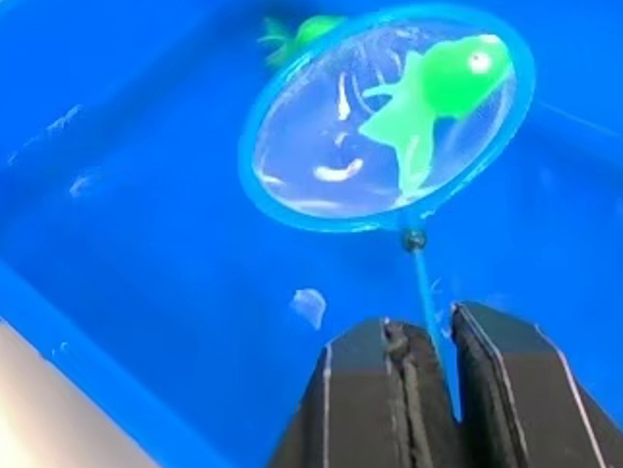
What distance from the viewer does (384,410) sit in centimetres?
6.7

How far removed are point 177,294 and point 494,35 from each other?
0.432 feet

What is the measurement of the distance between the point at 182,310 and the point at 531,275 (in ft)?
0.37

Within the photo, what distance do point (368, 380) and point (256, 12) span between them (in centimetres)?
28.4

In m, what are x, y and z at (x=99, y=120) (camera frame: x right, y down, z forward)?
(-0.083, -0.044, 0.310)

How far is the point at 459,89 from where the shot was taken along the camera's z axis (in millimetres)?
188

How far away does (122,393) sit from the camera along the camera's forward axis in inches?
6.73

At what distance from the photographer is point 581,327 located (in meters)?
0.22

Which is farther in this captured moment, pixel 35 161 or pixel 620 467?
pixel 35 161

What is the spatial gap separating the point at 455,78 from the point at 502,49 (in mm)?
13

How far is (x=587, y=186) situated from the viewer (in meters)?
0.24

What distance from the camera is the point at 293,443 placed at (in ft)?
0.22

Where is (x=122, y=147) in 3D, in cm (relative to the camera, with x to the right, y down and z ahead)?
(-7.2, -3.3, 30.3)

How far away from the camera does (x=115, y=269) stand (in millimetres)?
269

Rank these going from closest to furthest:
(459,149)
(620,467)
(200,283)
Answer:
1. (620,467)
2. (459,149)
3. (200,283)

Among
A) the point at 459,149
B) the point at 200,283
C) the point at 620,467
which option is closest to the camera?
the point at 620,467

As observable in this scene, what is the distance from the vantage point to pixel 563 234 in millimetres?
236

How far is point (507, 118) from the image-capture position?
0.577ft

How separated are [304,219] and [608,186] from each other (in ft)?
0.39

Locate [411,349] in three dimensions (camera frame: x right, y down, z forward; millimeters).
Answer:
(10, 12, 78)

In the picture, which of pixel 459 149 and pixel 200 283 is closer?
pixel 459 149

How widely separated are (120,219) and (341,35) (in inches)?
4.62
